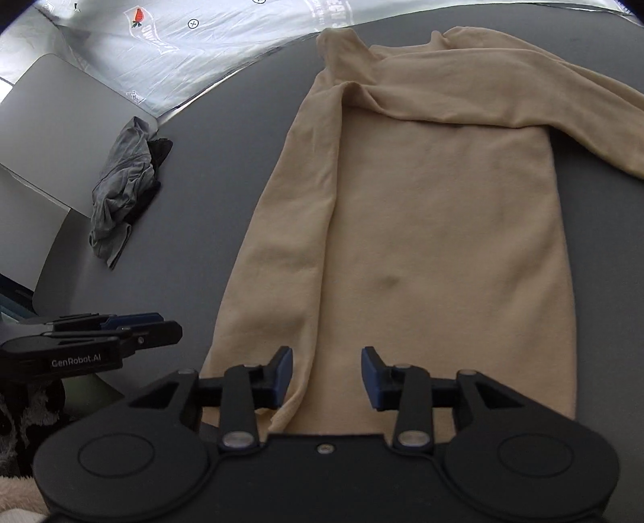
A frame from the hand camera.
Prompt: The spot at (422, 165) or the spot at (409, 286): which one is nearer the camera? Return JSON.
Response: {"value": "spot at (409, 286)"}

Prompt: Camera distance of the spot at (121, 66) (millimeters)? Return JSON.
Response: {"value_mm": 560}

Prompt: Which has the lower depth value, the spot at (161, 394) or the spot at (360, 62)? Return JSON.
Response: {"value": "spot at (161, 394)"}

